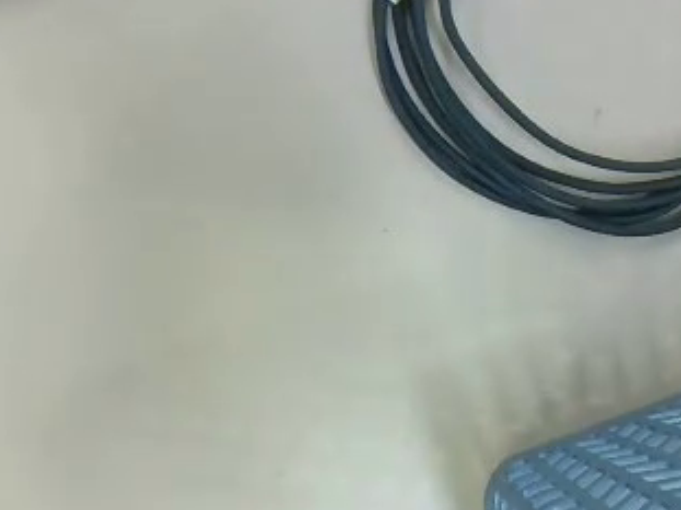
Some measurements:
The estimated depth of the point at (671, 438) from the camera is 26 centimeters.
The point at (156, 445) is at a depth of 29 centimeters.
The estimated depth of the point at (430, 342) from the camera is 30 centimeters.
From the viewpoint of this photo, the point at (412, 484) is 30 centimeters away.
Straight-line distance, the point at (285, 375) to the point at (671, 438): 14 centimeters.
Judging by eye, the point at (338, 296) is 29 centimeters from the camera.
Judging by eye, the point at (285, 375) is 29 centimeters from the camera.
The distance from the camera to the point at (182, 86) is 29 centimeters.
